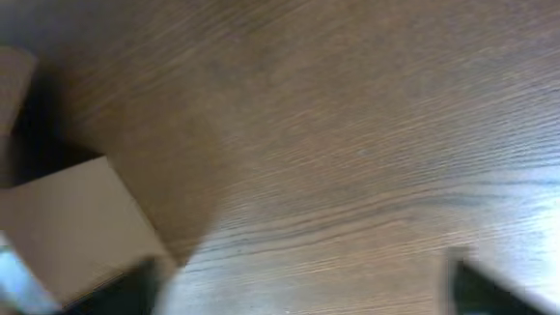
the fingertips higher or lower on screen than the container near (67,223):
Lower.
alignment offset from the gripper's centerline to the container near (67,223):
7.4 in left and 3.1 in down.
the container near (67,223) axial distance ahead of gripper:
4.9 in.
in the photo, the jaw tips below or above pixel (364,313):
Above.
